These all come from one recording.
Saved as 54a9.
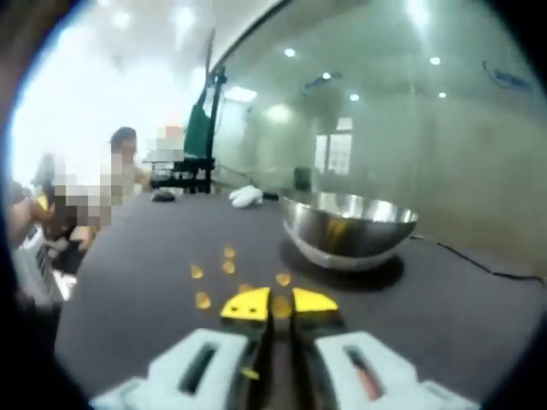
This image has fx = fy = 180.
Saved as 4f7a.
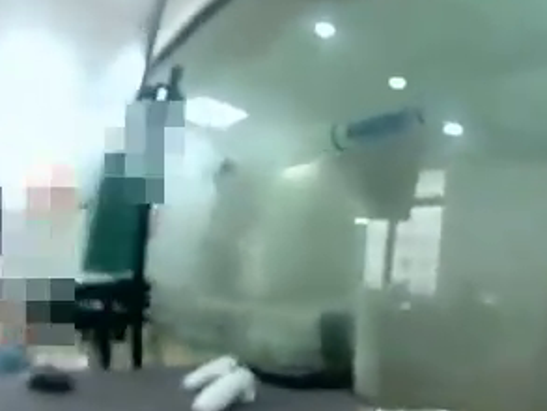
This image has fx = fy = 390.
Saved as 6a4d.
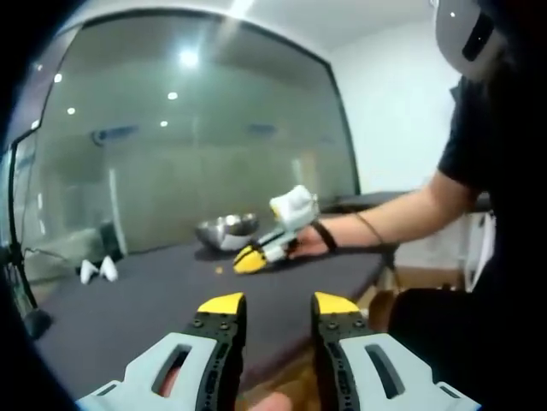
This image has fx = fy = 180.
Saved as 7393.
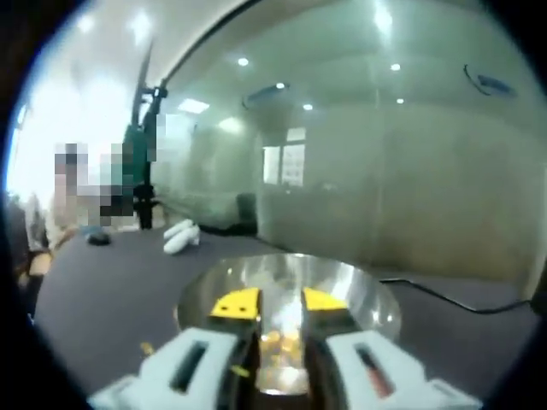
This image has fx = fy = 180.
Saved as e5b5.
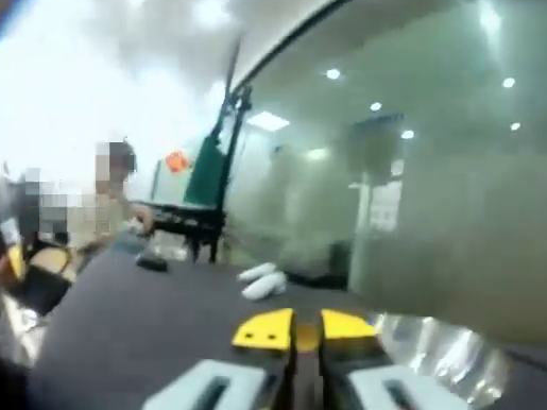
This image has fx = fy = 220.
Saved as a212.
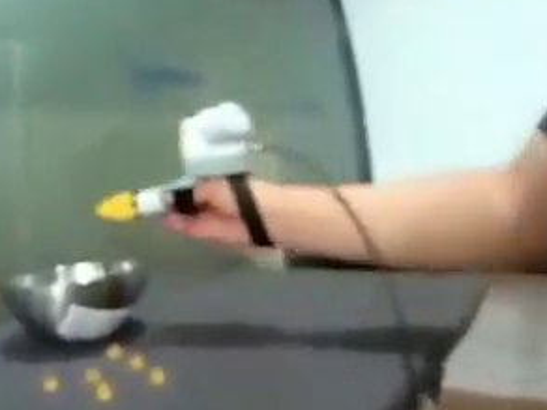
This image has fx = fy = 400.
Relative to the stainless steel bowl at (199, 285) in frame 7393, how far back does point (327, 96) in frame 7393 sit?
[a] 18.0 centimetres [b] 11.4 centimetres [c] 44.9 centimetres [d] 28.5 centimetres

d

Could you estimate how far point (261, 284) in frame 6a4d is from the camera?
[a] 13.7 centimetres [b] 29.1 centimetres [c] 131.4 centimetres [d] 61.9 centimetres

b

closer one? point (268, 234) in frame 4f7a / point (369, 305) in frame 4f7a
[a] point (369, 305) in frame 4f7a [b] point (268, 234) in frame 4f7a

a

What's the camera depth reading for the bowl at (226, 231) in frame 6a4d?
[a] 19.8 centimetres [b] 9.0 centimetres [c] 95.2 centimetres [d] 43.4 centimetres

d

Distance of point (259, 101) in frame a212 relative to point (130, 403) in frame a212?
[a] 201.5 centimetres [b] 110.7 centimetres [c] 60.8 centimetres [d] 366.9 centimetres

b

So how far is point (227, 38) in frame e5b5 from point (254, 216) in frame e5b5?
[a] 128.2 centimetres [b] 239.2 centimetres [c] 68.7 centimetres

b

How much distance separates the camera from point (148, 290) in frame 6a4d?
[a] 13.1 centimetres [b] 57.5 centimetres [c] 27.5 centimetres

c

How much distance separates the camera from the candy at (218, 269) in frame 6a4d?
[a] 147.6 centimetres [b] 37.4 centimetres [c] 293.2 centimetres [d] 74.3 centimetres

b

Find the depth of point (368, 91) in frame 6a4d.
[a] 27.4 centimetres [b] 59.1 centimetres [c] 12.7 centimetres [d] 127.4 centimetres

d

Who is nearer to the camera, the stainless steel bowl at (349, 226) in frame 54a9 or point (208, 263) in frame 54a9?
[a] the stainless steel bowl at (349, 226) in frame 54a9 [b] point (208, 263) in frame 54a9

a

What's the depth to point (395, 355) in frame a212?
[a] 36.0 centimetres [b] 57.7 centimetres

a

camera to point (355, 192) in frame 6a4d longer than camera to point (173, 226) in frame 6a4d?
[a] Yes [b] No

a

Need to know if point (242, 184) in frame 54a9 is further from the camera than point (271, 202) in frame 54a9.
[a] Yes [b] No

a

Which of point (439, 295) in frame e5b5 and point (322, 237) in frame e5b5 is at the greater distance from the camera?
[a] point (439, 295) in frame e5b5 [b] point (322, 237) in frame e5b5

b

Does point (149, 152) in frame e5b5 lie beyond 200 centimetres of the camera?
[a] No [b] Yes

b

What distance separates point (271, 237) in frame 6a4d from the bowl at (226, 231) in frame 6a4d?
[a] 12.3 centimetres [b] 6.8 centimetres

a

